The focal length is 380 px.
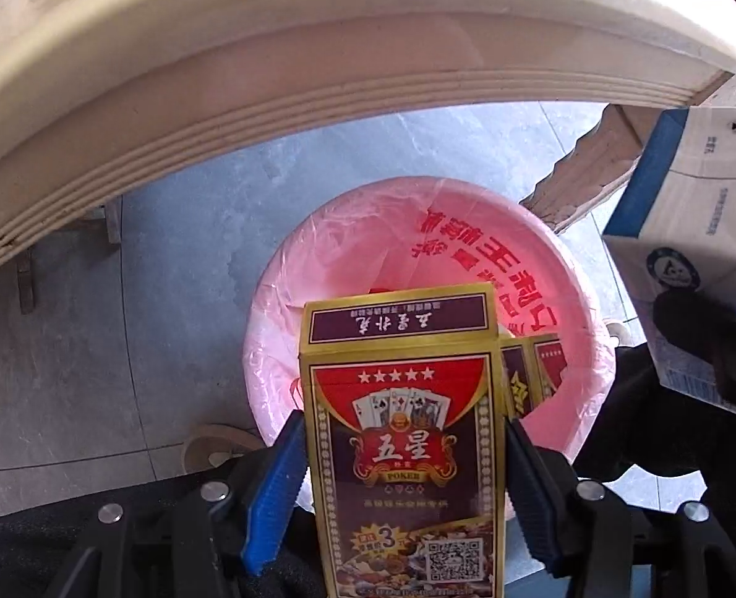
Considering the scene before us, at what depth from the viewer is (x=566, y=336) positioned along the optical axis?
0.896ft

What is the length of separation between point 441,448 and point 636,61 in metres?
0.237

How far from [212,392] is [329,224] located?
34.5 centimetres

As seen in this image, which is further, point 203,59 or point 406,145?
point 406,145

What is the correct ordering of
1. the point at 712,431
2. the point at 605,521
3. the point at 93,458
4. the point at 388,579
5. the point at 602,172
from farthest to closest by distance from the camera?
the point at 93,458 → the point at 602,172 → the point at 712,431 → the point at 388,579 → the point at 605,521

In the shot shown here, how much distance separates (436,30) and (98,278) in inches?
24.22

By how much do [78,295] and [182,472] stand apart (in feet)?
1.109

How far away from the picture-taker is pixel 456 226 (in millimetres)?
309

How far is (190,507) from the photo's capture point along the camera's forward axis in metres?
0.068

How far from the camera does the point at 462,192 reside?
26.8 centimetres

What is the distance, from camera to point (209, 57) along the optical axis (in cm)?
10.6

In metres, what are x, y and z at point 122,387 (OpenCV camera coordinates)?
(-0.377, 0.125, 0.480)

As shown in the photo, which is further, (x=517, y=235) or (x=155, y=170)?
(x=517, y=235)

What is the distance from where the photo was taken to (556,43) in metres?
0.140

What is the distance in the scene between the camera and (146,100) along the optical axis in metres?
0.115

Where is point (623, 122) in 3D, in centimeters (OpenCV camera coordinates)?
(25.6, -19.0, 29.6)

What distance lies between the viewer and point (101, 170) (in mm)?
146

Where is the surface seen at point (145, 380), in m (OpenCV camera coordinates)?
(-0.333, 0.113, 0.485)

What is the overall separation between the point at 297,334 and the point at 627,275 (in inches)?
9.88

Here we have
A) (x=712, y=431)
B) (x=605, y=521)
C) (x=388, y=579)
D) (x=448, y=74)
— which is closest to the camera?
(x=605, y=521)

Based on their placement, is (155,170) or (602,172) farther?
(602,172)

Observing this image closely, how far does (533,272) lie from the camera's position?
0.296 metres

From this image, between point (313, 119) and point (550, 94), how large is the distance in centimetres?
14.5
